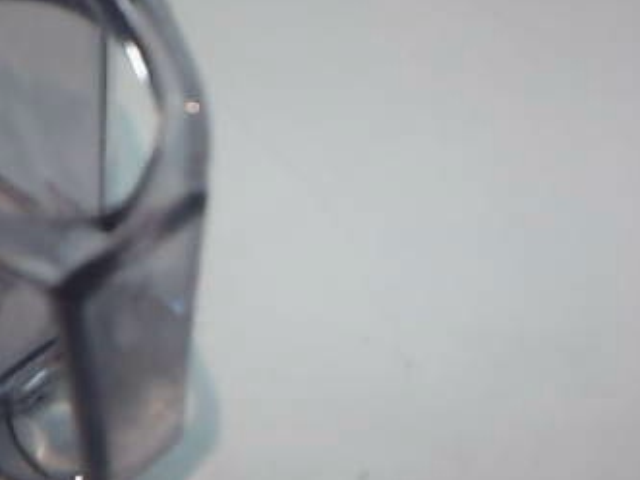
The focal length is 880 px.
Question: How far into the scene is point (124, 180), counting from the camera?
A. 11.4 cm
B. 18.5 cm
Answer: B

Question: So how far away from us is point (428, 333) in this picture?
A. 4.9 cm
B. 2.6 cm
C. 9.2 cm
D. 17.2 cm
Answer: D

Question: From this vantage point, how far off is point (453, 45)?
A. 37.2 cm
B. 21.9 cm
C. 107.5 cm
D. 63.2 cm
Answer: B

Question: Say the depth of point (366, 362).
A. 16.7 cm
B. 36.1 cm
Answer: A

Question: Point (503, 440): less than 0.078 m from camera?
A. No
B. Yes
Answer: A

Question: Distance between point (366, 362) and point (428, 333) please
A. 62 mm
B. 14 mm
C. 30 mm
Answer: B

